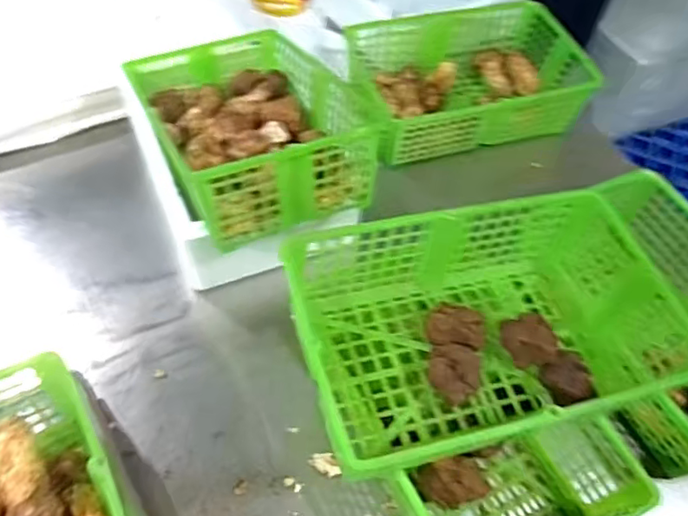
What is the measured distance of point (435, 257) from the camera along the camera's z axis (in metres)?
0.615

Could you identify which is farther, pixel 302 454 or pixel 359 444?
pixel 302 454

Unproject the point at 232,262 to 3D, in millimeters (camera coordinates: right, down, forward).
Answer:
(-133, 6, 718)

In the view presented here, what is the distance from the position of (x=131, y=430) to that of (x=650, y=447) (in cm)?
56.6

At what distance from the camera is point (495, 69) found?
95.7cm

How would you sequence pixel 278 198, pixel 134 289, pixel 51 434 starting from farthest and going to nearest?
pixel 134 289, pixel 278 198, pixel 51 434

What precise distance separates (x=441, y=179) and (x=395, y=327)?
36.5cm

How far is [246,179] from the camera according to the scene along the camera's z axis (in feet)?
1.905

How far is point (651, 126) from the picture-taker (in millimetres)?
1704

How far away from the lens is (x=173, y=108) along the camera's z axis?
0.762m

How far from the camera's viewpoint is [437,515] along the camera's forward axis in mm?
595

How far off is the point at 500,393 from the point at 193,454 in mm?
328

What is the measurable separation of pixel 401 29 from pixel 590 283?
0.502 meters

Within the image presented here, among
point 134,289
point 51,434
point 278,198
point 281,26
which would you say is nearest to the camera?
point 51,434

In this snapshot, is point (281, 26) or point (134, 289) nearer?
point (134, 289)

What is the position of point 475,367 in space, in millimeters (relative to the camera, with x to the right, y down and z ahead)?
(117, 99, 534)

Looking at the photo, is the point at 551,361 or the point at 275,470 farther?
the point at 275,470

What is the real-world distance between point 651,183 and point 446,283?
0.310 m

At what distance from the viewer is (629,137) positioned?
1.682m

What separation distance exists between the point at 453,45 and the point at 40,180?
68.0 cm

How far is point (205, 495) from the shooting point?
60.9cm

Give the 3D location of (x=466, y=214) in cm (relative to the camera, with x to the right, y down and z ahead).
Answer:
(11.8, -4.1, 58.3)

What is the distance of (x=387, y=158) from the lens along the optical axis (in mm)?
855
